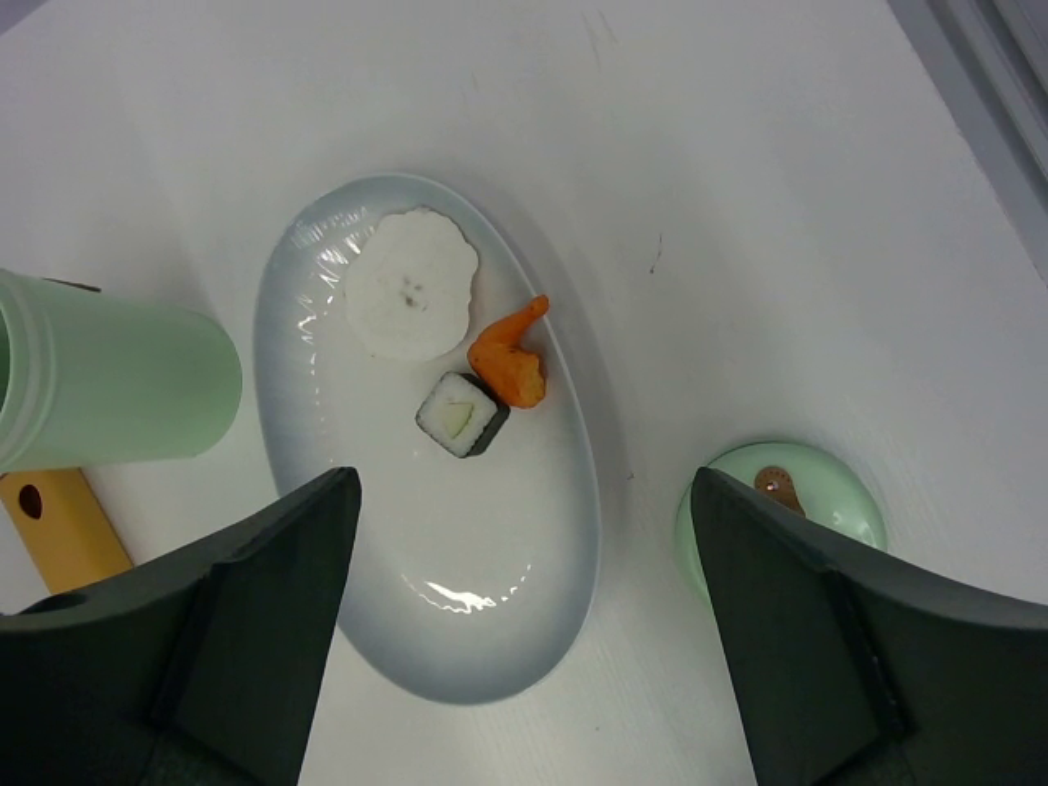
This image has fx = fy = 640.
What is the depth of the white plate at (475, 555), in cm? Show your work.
Actual size ≈ 31.3 cm
Edges: (342, 189), (510, 692)
Apparent size = √((510 - 342)² + (692 - 189)²) = 530 px
Distance = focal length × actual size / apparent size = 640 × 31.3 / 530 = 37.8 cm
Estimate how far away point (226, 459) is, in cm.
44.3
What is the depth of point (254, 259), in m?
0.442
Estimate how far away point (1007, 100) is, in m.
0.345
